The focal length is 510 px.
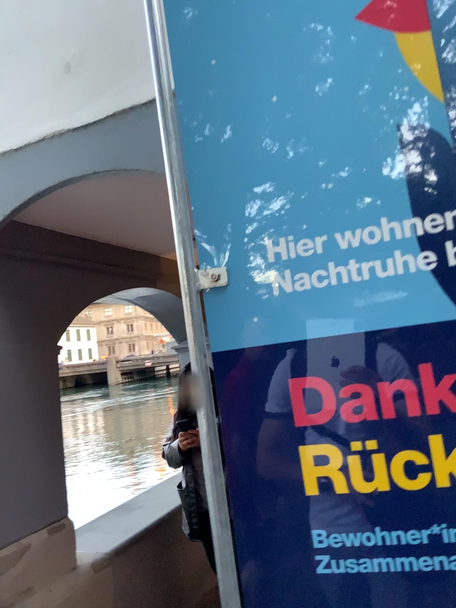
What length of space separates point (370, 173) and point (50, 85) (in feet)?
4.81

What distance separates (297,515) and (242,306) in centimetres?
31

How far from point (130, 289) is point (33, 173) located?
106 centimetres

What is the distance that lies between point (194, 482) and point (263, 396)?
189cm

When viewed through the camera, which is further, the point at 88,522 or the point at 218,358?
the point at 88,522

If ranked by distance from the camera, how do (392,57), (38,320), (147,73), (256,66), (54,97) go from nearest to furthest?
(392,57) < (256,66) < (147,73) < (54,97) < (38,320)

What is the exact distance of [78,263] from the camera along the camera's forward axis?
249cm

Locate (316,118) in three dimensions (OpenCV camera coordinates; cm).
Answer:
(13, -27, 76)

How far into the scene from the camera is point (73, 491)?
3033 millimetres

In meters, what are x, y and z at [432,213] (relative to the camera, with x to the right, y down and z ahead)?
(0.29, -0.12, 0.71)

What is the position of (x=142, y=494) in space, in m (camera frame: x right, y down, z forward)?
(-0.50, 1.16, 2.99)

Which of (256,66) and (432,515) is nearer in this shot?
(432,515)

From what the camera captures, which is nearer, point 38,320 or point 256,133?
point 256,133

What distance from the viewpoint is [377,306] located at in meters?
0.72

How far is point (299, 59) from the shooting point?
0.77m

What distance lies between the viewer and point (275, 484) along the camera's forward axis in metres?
0.74

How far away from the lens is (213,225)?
788 mm

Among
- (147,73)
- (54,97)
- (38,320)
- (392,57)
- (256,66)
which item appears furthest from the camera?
(38,320)

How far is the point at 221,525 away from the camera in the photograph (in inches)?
29.9

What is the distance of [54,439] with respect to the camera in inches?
85.5

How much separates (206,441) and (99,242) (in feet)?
6.59

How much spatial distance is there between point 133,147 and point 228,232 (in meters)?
1.01

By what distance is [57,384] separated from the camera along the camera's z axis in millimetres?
2250
